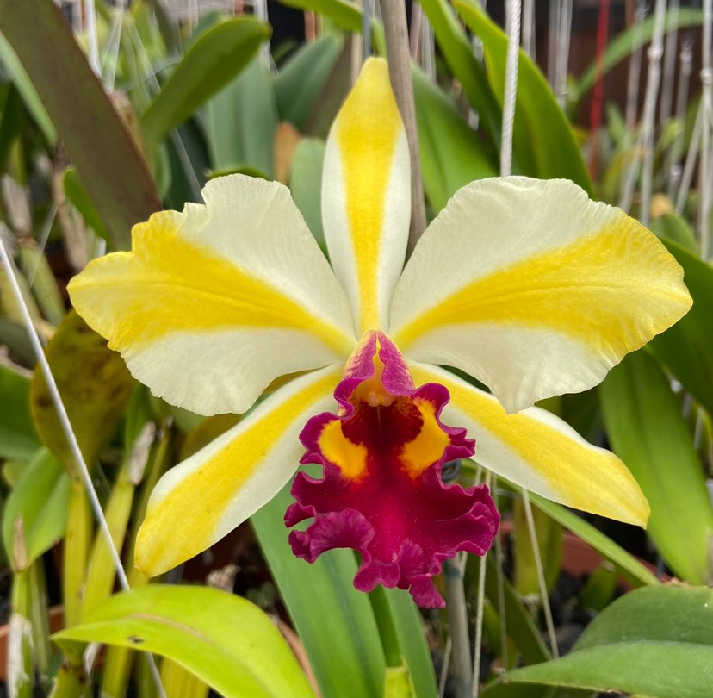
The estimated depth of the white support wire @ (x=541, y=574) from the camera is 25.8 centimeters.
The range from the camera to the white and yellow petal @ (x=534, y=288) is 20.2 centimeters.
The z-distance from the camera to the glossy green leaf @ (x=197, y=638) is 21.2 centimeters.
